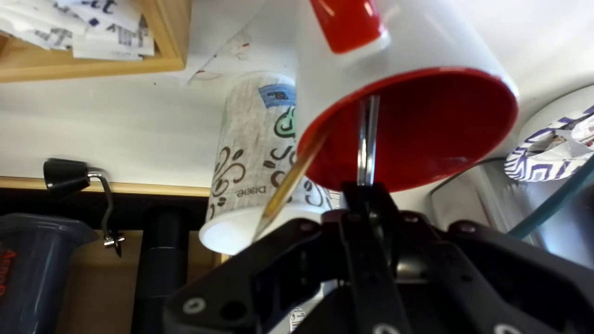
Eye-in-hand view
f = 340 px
The spot at pixel x=117, y=180: more than 600 mm from the lens or not? Yes or no?
=> no
Point to a paper cup, then give the depth in millimetres.
=> x=260, y=162, 195 mm
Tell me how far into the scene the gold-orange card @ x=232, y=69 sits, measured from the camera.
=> The camera can't see the gold-orange card from here.
